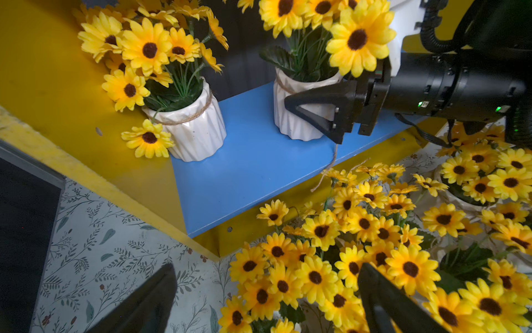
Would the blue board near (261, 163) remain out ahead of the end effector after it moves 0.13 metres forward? Yes.
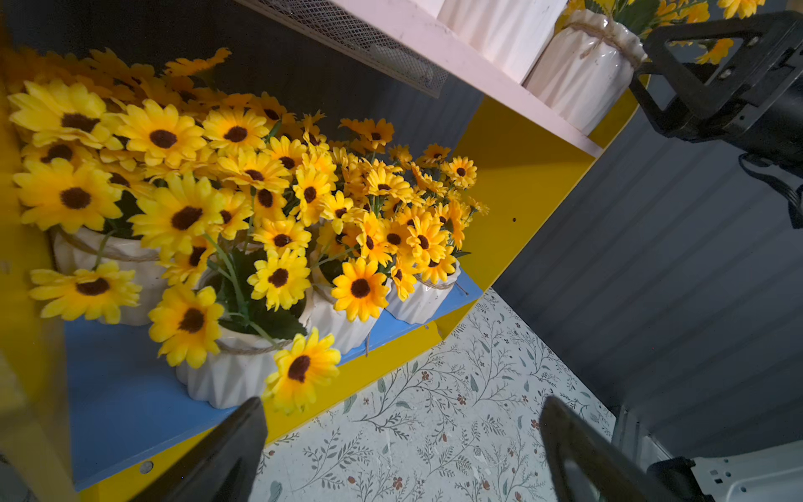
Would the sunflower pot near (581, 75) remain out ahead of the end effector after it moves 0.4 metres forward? No.
